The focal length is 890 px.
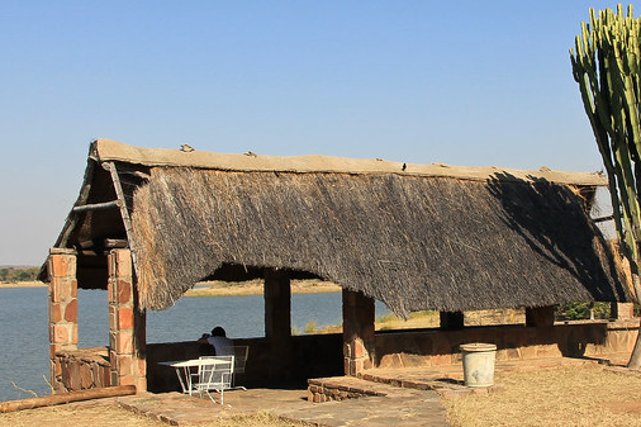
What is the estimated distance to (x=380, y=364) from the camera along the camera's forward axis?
13.7 m

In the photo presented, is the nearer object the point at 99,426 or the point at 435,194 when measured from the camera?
the point at 99,426

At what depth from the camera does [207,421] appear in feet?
33.6

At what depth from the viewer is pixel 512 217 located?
15585 millimetres

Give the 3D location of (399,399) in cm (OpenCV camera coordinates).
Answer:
(98, 230, 1084)

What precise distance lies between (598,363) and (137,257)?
762 centimetres

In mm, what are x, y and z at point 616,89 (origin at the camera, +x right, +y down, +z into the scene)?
(4533, -1918, 13266)

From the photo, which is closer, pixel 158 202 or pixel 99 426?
pixel 99 426

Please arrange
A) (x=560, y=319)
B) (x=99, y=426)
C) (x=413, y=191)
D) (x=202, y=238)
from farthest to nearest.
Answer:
1. (x=560, y=319)
2. (x=413, y=191)
3. (x=202, y=238)
4. (x=99, y=426)

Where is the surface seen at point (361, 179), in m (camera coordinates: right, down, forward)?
(0.70, -0.57, 14.91)

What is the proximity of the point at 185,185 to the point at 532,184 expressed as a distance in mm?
6935

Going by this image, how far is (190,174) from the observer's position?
13.3m

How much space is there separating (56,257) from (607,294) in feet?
30.2

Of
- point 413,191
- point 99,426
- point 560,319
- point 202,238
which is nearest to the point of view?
point 99,426

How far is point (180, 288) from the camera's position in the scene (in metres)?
12.1

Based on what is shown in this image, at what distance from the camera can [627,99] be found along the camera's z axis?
13.1 m

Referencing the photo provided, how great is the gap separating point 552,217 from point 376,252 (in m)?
4.26

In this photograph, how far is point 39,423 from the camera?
10711 millimetres

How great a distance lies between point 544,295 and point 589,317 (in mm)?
11004

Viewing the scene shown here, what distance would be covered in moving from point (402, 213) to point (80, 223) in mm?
5130

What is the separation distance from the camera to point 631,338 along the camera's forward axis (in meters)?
16.2

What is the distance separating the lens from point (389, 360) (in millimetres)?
13798

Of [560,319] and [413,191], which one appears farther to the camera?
[560,319]
